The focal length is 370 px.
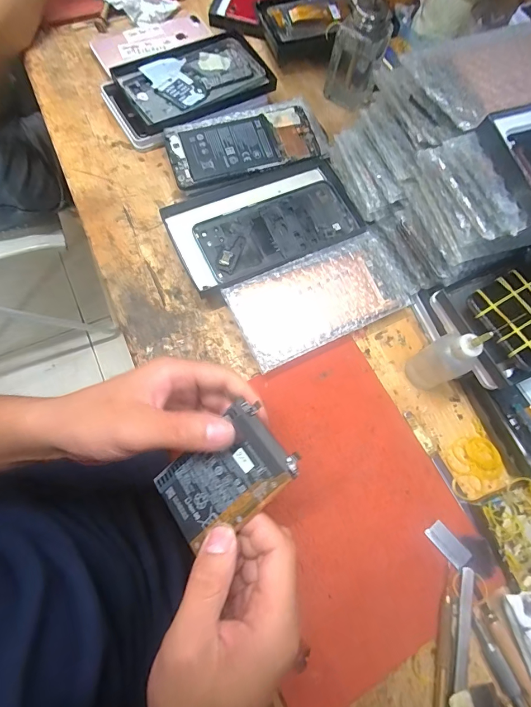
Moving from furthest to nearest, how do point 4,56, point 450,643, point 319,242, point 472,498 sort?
point 4,56 > point 319,242 > point 472,498 > point 450,643

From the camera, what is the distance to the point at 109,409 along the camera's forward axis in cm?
23.6

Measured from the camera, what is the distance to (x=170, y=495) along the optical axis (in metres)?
0.252

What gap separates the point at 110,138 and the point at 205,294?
245mm

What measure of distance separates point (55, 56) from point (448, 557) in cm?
70.3

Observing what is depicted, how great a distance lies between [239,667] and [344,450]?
0.185 meters

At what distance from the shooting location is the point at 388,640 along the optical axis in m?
0.289

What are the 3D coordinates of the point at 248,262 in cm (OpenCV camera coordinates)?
(-1.7, -9.3, 37.7)

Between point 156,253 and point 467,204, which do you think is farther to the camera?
point 156,253

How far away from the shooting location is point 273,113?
0.418m

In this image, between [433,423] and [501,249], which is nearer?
[501,249]

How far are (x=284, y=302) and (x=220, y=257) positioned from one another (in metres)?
0.081

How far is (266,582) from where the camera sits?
0.689ft

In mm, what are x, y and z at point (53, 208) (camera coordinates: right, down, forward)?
(-380, -260, 665)

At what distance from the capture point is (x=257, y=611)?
0.665ft

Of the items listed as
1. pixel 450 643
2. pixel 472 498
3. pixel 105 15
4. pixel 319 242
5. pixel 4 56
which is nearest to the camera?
pixel 450 643

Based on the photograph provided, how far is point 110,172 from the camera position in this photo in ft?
1.374

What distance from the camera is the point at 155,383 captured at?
0.826 ft

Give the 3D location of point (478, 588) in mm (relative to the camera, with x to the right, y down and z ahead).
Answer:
(176, 195, 307)

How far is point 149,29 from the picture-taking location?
487 mm

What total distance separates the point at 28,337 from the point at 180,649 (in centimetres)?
103.1

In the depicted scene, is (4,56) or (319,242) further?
(4,56)

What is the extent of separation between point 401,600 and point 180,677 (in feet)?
0.624
